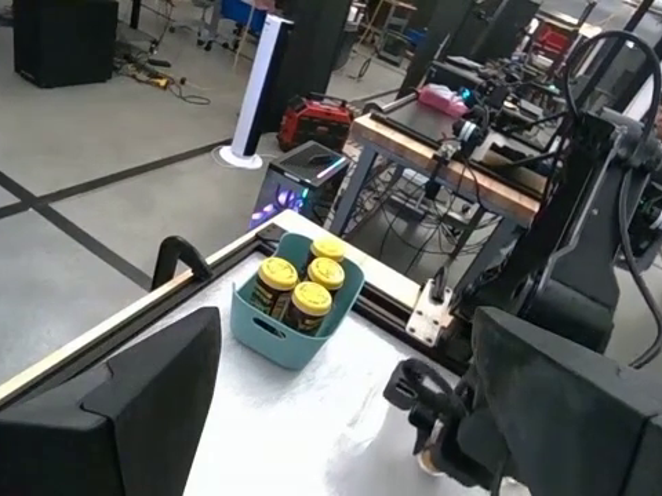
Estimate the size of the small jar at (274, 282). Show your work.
Physical span ≈ 7.2 cm
Edges: (263, 311), (285, 259)
Span in the image = √((285 − 263)² + (311 − 259)²) = 56 px
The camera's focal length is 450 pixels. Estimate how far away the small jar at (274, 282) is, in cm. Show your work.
Distance = focal length × physical span ÷ span in the image = 450 × 7.2 ÷ 56 = 57.9 cm
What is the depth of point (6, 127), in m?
2.421
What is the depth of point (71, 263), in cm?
176.9
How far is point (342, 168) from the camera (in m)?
2.090
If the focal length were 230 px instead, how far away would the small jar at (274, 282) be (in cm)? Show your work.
Distance = focal length × physical span ÷ span in the image = 230 × 7.2 ÷ 56 = 29.6 cm
